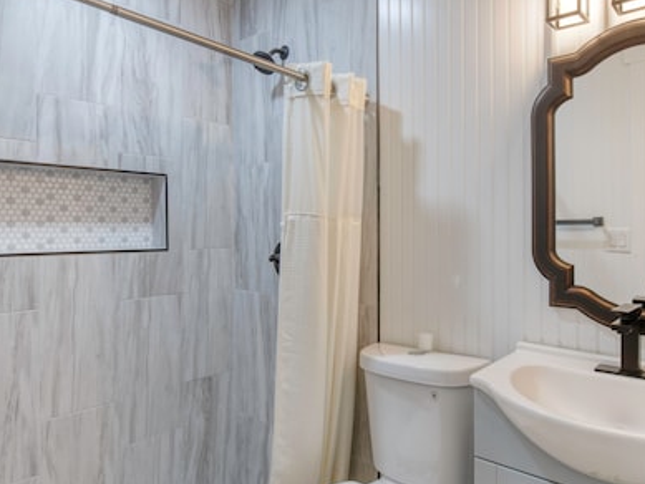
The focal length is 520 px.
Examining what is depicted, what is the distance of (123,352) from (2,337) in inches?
18.2

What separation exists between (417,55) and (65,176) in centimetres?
148

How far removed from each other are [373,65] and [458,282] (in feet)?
3.01

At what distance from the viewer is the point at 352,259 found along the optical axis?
2015mm

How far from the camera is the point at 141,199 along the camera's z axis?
2.38 metres

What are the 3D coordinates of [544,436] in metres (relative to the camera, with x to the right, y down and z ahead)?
(0.52, 0.45, 1.21)

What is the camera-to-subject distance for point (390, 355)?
6.07 feet

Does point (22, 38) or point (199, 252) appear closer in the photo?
point (22, 38)

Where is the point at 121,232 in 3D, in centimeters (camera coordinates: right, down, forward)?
(-88, -4, 231)

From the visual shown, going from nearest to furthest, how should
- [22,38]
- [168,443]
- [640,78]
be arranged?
[640,78]
[22,38]
[168,443]

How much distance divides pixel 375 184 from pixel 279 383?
0.85 m

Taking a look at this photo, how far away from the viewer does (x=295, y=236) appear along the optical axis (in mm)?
1933

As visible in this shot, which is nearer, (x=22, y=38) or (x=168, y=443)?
(x=22, y=38)

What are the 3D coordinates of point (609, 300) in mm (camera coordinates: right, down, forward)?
(844, 172, 1523)

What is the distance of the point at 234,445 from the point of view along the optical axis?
2603 mm

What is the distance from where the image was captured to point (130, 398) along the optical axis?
7.41 feet

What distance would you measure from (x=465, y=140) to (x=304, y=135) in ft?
1.91

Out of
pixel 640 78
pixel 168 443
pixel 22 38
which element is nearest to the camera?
pixel 640 78

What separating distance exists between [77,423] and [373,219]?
4.66 ft

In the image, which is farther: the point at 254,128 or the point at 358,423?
the point at 254,128

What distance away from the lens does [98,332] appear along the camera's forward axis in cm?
216

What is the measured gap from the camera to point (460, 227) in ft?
6.02

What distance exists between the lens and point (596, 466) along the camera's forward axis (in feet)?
3.78
